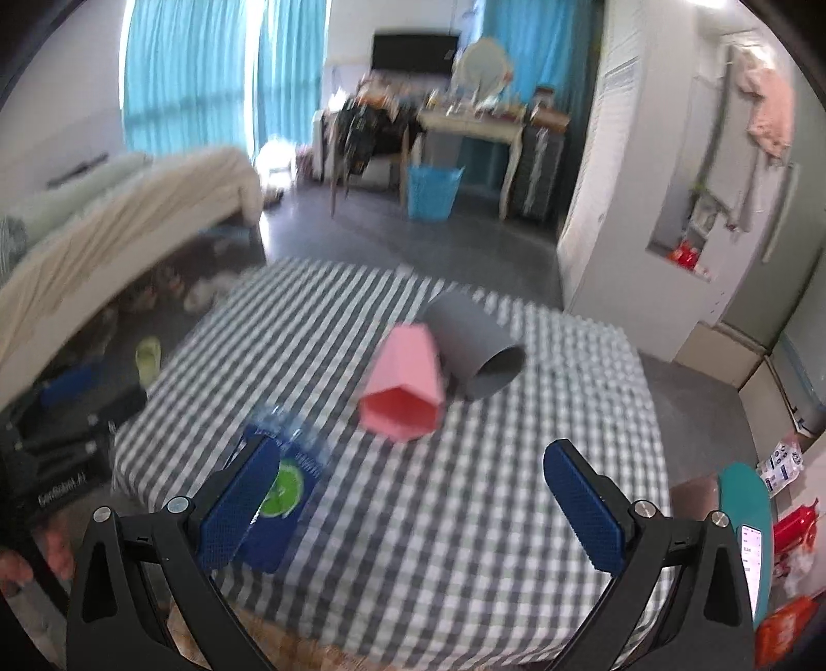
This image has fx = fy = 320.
Estimate the physical length of the grey cup near x=480, y=352 from the picture. (Unit: meters) Roughly is fine. Return JSON.
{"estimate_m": 0.12}
How wide is the grey cup near x=480, y=352, for grasping purposes? (Unit: meters) Roughly is fine. Return JSON.
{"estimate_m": 0.06}
How far off is the grey cup near x=480, y=352 from whoever took this picture? (Unit: meters) Roughly is fine. Return JSON.
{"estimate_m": 0.27}
Tell me the distance between the pink hexagonal cup near x=402, y=397 and the grey cup near x=480, y=352. (Unit: meters) Roughly is fine. Return JSON.
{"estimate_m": 0.08}
